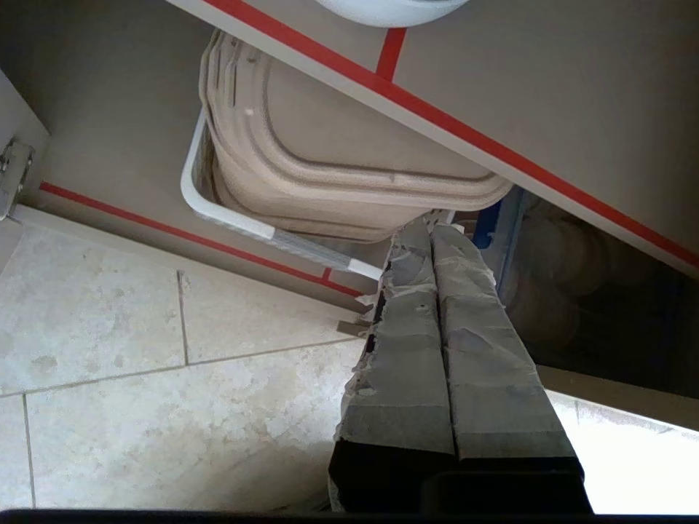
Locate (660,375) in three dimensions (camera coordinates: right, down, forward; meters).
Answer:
(0.424, 0.155, 0.606)

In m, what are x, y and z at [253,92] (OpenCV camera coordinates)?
(-0.062, -0.112, 0.320)

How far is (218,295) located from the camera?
693 millimetres

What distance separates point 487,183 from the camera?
368 millimetres

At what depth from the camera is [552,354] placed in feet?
1.858

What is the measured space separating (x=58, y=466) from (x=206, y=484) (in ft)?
0.595

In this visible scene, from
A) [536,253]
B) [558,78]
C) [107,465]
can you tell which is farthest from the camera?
[107,465]

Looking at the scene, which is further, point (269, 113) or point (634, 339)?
point (634, 339)

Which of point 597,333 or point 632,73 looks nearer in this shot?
point 632,73

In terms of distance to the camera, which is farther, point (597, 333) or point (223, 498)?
point (223, 498)

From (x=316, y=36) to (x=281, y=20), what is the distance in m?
0.017

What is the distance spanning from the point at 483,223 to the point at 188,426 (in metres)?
0.481

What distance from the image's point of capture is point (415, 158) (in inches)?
13.84

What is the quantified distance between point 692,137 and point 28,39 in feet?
2.180

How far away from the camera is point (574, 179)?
29.4 centimetres

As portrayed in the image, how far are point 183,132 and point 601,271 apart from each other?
21.86 inches

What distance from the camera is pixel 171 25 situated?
60.7cm

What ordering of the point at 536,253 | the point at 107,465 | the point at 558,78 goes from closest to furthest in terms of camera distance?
the point at 558,78 < the point at 536,253 < the point at 107,465

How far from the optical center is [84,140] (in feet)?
1.862

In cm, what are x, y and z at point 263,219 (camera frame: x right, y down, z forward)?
(-8.1, -4.1, 46.6)

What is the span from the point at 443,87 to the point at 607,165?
13.4 cm

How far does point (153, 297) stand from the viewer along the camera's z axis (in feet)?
2.166

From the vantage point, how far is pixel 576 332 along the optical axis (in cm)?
57.6
